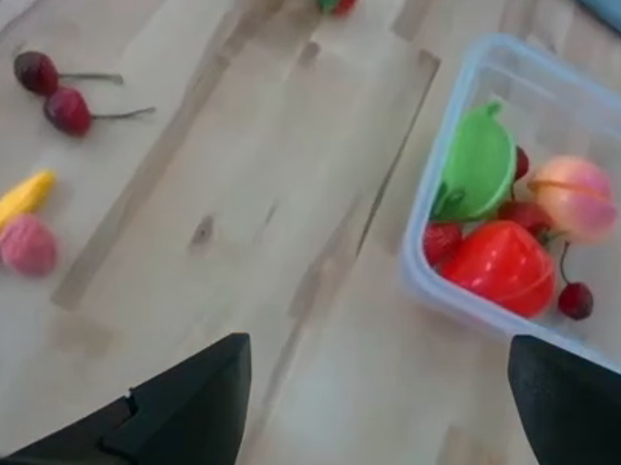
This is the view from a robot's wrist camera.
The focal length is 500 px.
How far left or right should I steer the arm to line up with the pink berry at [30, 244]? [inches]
6.0 in to the left
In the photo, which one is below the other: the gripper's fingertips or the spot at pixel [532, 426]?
The spot at pixel [532, 426]
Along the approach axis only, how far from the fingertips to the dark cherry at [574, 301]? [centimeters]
Approximately 19.2 cm
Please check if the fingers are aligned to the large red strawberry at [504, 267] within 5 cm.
No
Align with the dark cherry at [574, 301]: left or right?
Right
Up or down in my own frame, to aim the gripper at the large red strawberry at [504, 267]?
Down
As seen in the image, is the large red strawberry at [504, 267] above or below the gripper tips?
Above
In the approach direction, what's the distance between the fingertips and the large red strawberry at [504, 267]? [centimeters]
Approximately 15.1 cm
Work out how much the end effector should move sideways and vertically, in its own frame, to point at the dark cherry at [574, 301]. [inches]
5.5 in to the right and 2.8 in down
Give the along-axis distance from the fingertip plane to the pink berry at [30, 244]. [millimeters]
Approximately 124 mm
